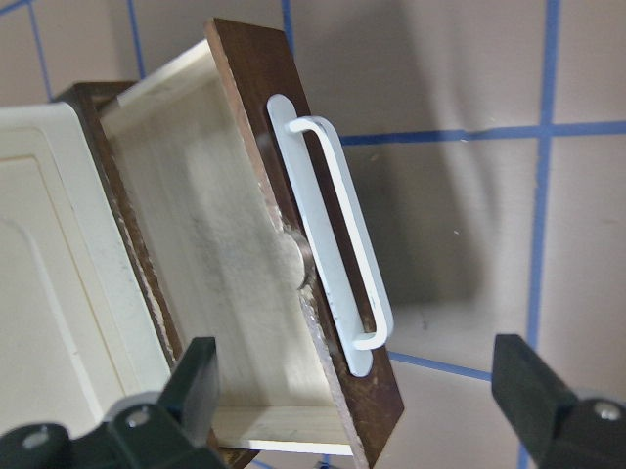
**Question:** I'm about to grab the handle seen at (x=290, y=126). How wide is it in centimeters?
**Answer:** 3.8 centimeters

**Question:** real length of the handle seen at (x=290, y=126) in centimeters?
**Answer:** 16.2 centimeters

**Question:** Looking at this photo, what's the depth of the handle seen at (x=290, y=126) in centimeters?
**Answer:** 30.3 centimeters

